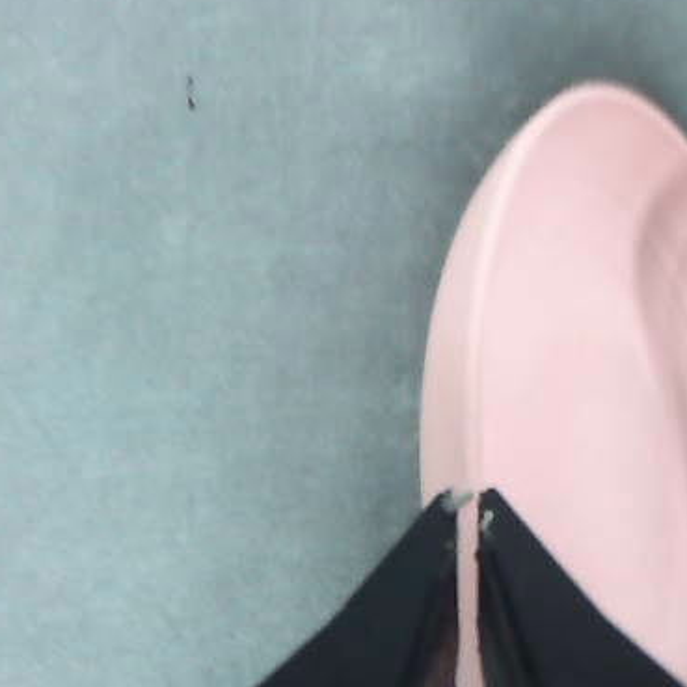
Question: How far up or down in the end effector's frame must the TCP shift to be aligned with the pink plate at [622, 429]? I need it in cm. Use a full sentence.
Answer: The up/down move of the end effector in its own frame that lines it up with the pink plate at [622, 429] is 4.5 cm down.

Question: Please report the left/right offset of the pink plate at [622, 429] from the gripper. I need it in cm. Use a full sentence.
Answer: Laterally, the pink plate at [622, 429] lies away from the gripper tips by 4.4 cm right.

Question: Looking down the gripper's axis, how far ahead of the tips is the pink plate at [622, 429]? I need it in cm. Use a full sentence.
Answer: The approach depth from the fingertips to the pink plate at [622, 429] is about 11.2 cm.

